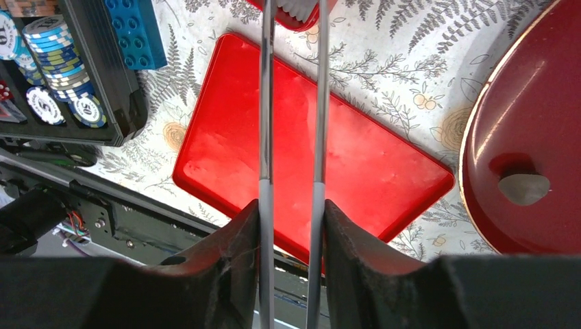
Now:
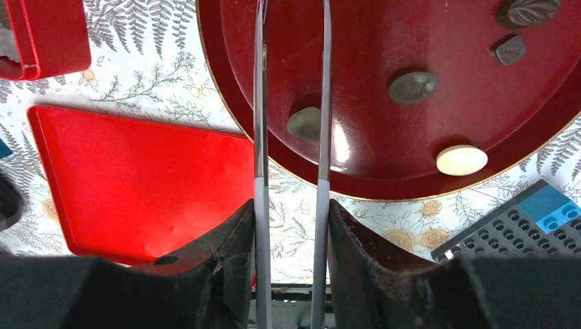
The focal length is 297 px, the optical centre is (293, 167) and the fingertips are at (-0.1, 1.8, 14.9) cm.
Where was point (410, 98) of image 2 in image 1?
out of view
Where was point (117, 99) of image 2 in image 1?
[327, 66]
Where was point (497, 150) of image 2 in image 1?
out of view
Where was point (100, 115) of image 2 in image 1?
[296, 73]
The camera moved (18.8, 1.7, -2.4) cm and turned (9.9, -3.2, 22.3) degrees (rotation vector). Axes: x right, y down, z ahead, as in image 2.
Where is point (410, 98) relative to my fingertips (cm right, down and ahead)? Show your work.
In image 1: out of view, so can't triangulate
Depth ≈ 23.5 cm
Right of the camera = (x − centre x) × depth ÷ focal length = (410 − 293) × 23.5 ÷ 297 = 9.3 cm
Down from the camera = (y − centre y) × depth ÷ focal length = (98 − 167) × 23.5 ÷ 297 = -5.5 cm
Offset = (right, down, depth) − fingertips = (9.3, -5.5, 23.5) − (-0.1, 1.8, 14.9) = (9.4, -7.3, 8.6) cm
Is that point where the fingertips would close? no
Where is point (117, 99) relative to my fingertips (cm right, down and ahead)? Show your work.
In image 1: (327, 66)
Lens distortion: small
Corrected for the turn = (327, 66) rotated by (-9.9, 3.2, -22.3) degrees = (312, 111)
Disparity in x = 312 − 117 = 195 px
Pixels from centre = 312 − 293 = 19 px
Depth = (focal length × move right − pixels from centre × move ahead) ÷ disparity = (297 × 18.8 − 19 × (-2.4)) ÷ 195 = (5583.6 − (-45.6)) ÷ 195 = 5629.2 ÷ 195 = 28.9 cm
Right of the camera ≈ -17.3 cm
Down from the camera ≈ -6.8 cm
Offset = (right, down, depth) − fingertips = (-17.3, -6.8, 28.9) − (-0.1, 1.8, 14.9) = (-17.2, -8.6, 14.0) cm
Is that point where the fingertips would close? no
